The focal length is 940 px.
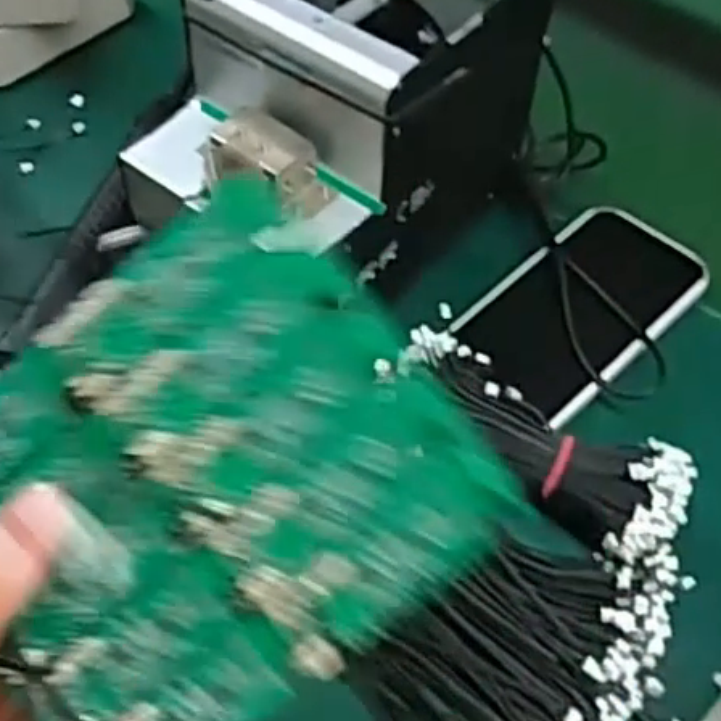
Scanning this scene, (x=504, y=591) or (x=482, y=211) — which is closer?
(x=504, y=591)

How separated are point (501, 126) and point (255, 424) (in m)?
0.32

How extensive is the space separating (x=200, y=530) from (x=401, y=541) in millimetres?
55

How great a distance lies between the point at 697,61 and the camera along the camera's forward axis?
24.42 inches

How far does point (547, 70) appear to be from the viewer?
0.55 metres

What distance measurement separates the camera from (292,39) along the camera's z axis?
0.42m

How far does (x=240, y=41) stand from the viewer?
1.437ft

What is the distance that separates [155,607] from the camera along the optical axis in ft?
0.84

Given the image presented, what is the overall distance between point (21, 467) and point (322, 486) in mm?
85

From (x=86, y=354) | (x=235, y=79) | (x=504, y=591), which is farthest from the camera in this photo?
(x=235, y=79)

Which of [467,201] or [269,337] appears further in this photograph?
[467,201]

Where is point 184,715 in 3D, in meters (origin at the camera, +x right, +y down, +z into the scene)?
(-0.050, 0.100, 0.257)

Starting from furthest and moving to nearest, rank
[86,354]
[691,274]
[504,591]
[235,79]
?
[691,274]
[235,79]
[504,591]
[86,354]

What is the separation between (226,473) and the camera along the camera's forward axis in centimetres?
25.5

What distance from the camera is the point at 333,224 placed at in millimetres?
438

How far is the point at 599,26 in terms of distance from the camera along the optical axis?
0.63m

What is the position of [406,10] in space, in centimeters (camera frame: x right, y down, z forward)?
(2.2, -17.2, 48.2)

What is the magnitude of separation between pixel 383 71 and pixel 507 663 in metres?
0.25

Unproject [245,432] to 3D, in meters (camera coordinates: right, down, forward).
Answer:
(-0.031, 0.020, 0.254)

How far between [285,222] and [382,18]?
127mm

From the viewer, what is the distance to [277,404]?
25.7cm

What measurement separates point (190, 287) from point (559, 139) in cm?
36.8

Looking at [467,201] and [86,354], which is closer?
[86,354]
